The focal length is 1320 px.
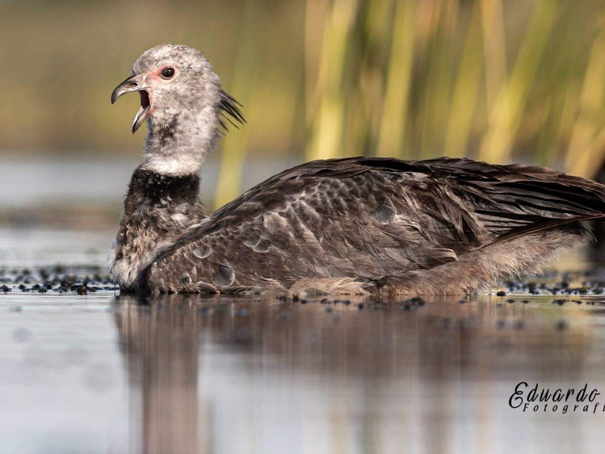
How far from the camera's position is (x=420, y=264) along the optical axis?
29.6ft

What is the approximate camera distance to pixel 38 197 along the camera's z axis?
70.1 ft

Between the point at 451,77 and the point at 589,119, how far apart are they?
10.2 m

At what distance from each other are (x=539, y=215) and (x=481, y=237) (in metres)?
0.42

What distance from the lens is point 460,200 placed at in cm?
911

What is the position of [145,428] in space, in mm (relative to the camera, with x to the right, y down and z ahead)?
(-606, 775, 5085)

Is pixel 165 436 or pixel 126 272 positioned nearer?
pixel 165 436

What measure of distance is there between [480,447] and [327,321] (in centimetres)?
305

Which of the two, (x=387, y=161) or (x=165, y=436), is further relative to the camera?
(x=387, y=161)

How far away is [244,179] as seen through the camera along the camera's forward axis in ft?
80.3

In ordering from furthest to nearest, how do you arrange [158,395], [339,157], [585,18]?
[585,18] → [339,157] → [158,395]

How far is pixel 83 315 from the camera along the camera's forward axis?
8218 millimetres

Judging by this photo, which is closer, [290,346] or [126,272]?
[290,346]

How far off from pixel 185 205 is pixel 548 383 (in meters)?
4.72

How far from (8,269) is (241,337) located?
15.2ft

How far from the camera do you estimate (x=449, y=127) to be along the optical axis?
44.1 feet

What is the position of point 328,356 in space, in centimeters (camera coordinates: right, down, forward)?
(13, 63, 641)

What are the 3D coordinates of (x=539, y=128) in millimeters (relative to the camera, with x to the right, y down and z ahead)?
(2706, -1127, 15011)

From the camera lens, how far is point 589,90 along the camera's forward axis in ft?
47.9

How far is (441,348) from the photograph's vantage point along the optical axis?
663 cm

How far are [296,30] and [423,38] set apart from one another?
83.6ft

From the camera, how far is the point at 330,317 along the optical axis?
7.88 metres

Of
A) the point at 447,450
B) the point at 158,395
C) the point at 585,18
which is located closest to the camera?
the point at 447,450
